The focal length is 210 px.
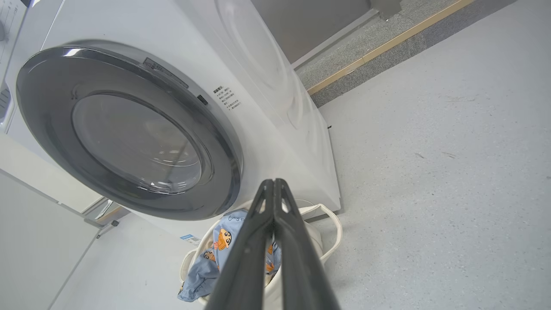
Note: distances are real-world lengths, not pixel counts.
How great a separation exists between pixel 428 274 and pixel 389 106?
0.591 metres

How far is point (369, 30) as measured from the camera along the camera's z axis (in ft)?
3.453

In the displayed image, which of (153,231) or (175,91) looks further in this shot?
(153,231)

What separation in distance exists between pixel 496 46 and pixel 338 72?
0.556m

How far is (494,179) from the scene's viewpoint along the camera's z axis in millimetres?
451

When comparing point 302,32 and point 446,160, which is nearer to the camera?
point 446,160

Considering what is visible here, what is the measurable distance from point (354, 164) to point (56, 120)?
81.2 cm

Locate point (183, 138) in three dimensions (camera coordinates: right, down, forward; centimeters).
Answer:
(-21.3, -3.6, 50.2)

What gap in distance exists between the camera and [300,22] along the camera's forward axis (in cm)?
114.0

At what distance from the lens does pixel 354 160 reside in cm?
73.0

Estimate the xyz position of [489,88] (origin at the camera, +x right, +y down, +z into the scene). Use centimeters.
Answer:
(65.3, -19.9, 60.3)

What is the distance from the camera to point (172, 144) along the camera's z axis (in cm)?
52.9

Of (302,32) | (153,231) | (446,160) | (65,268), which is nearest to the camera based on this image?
(446,160)

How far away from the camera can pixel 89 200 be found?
2.005 m

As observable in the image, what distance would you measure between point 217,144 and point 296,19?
1045 millimetres

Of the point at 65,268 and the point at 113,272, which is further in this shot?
the point at 65,268

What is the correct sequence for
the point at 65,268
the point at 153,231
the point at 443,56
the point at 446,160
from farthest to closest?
the point at 65,268
the point at 153,231
the point at 443,56
the point at 446,160

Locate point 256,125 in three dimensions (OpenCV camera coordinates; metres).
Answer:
(-0.034, -0.056, 0.424)

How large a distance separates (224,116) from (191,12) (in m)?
0.177

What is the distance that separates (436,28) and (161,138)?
3.654ft

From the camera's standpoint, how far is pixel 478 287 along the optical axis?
1.163 ft

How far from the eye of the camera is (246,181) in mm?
542

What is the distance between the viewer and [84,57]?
12.18 inches
